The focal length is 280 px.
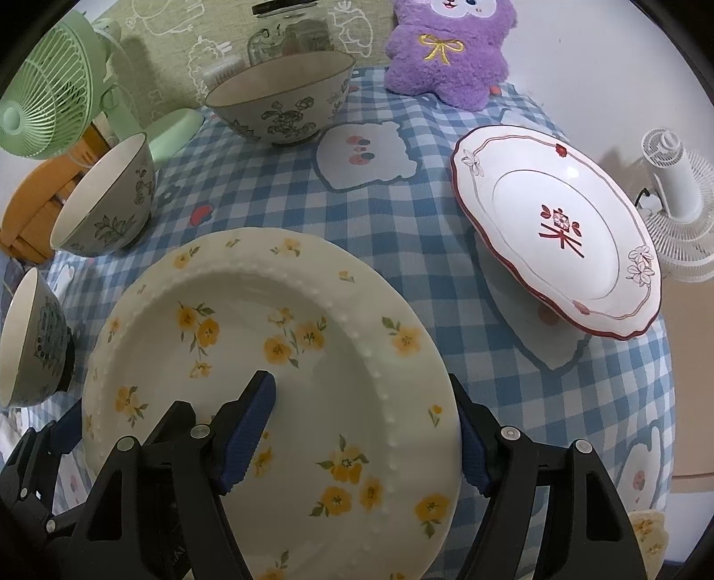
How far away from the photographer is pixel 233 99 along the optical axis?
0.572ft

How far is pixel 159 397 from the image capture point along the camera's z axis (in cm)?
12.0

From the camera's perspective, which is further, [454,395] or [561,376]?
[561,376]

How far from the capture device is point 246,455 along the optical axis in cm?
7.7

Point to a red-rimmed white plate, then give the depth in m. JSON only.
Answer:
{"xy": [557, 227], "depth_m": 0.149}

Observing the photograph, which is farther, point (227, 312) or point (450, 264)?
point (450, 264)

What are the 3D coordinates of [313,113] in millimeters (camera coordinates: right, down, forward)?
(-30, -139, 162)

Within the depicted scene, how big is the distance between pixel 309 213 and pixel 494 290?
0.409ft

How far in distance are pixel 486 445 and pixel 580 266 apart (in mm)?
147

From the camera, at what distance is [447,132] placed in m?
0.20

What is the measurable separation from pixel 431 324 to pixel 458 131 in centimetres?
18.8

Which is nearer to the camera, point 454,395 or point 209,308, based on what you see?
point 454,395

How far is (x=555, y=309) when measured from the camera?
0.10 metres

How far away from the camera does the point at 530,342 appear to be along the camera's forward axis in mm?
127

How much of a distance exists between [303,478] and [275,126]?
0.22m

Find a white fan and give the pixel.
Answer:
(678, 196)

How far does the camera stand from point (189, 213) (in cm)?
19.0

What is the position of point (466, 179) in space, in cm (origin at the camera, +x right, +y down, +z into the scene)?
(6.3, -7.2, 13.5)

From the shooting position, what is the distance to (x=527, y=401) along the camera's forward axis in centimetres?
11.5
